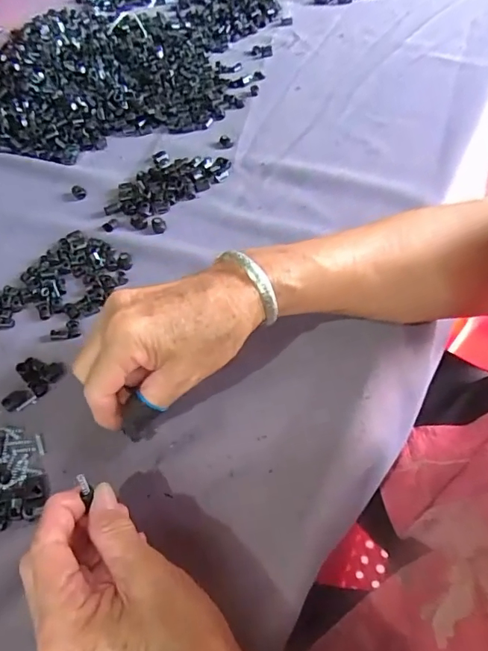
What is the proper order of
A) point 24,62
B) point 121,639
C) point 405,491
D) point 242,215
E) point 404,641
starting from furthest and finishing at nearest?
point 24,62
point 242,215
point 405,491
point 404,641
point 121,639

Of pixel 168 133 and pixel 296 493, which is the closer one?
pixel 296 493

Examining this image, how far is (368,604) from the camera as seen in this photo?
33.3 cm

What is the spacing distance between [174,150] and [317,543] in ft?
1.335

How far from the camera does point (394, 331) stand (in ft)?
1.196

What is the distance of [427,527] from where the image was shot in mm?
317

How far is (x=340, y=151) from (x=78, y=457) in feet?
1.282

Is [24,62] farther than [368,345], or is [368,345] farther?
[24,62]

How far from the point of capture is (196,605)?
0.207 metres

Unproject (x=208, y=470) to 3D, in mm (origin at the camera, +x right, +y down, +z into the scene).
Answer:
(-24, 93, 298)

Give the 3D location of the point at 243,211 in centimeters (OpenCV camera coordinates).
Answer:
(-0.3, -10.6, 45.6)

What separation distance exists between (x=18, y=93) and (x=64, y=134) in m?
0.109

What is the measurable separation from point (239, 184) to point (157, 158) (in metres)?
0.097

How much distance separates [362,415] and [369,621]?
0.461 feet

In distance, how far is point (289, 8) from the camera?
28.94 inches

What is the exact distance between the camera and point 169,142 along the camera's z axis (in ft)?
1.703

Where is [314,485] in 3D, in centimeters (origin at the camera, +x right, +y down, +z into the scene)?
(4.2, 9.8, 29.2)

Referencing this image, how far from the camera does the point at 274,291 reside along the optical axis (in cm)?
29.0

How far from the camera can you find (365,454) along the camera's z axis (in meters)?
0.317

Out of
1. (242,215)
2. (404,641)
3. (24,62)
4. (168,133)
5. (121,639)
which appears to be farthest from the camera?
(24,62)

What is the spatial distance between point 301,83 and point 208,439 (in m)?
0.468

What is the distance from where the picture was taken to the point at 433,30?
0.668m

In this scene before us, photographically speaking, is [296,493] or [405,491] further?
[405,491]
